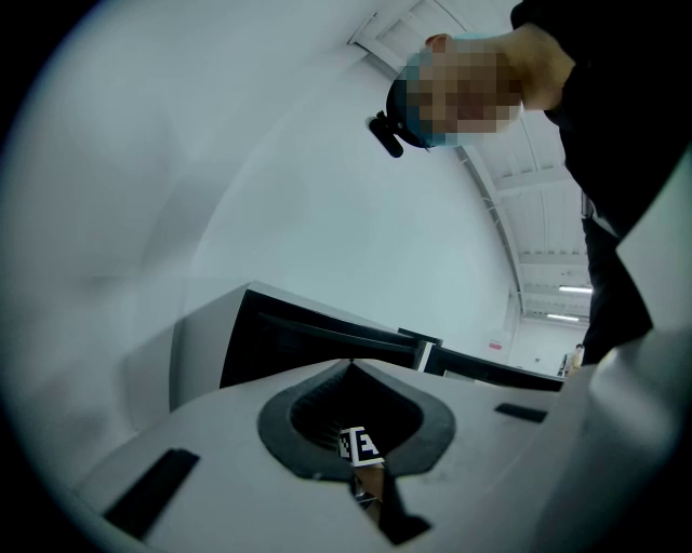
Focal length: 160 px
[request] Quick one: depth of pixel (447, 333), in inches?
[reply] Approximately 43 in.
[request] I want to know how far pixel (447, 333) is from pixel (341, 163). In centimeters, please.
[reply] Close to 131 cm.
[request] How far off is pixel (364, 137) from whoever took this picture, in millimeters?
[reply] 624 mm, roughly.
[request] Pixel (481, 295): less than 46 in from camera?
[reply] Nope.
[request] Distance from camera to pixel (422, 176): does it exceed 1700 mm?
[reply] Nope.
